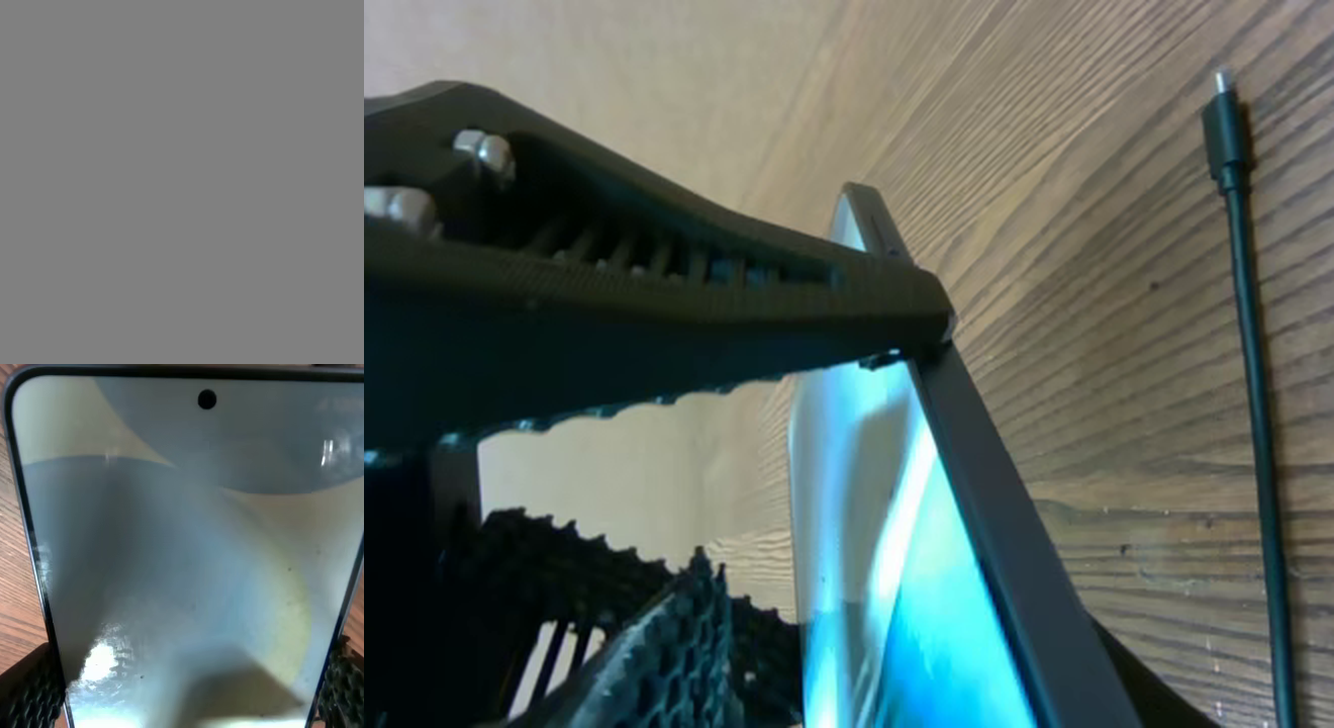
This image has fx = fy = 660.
Report the depth value at the spot at column 475, row 122. About 8.5 centimeters
How far is the phone at column 908, row 587 from me, looking through this camera? About 7.4 centimeters
How far would I have to move to get from the phone at column 908, row 587 to the spot at column 812, row 65 in a straight line? About 54.7 centimeters
How far apart are the spot at column 475, row 122 and the spot at column 838, row 44 in real space, point to point? About 45.2 centimeters
What's the distance to the spot at column 403, row 694 from the camera position? About 11.2 centimeters
Estimate how far from the lens the spot at column 812, row 65 is. About 54.6 centimeters
What is the distance between the spot at column 653, row 435 and the spot at column 403, row 694, measured point to point? About 79.4 centimeters
